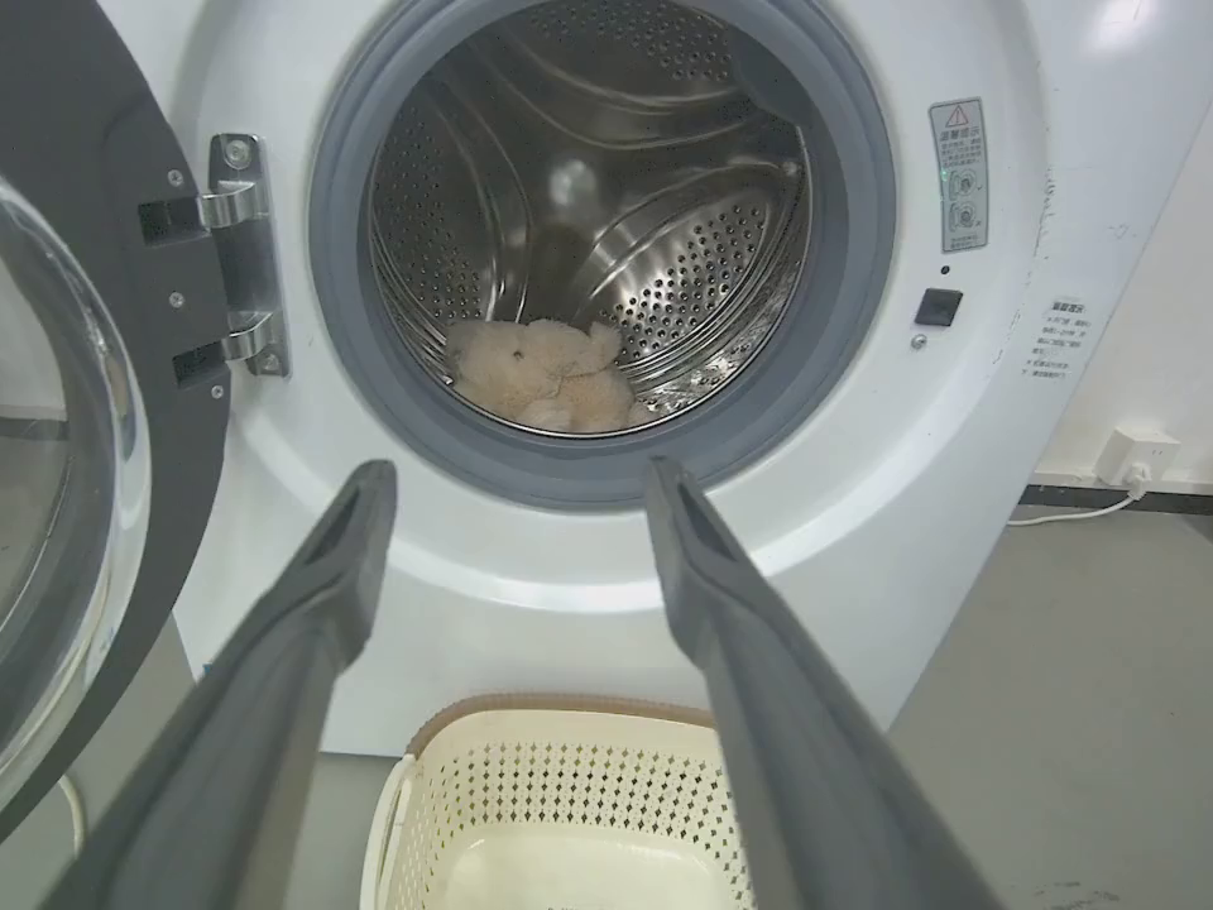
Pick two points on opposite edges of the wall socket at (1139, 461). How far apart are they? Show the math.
Physical size ≈ 10.5 cm
Opposite edges: (1105, 444), (1163, 473)
Size in the image = √((1163 - 1105)² + (473 - 444)²) = 65 px
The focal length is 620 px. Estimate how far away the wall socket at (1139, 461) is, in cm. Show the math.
Depth = focal length × physical size / size in the image = 620 × 10.5 / 65 = 100.2 cm
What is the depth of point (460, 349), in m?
0.589
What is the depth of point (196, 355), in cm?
33.3
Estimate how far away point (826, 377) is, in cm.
38.9
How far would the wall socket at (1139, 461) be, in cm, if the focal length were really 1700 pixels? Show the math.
Depth = focal length × physical size / size in the image = 1700 × 10.5 / 65 = 274.6 cm
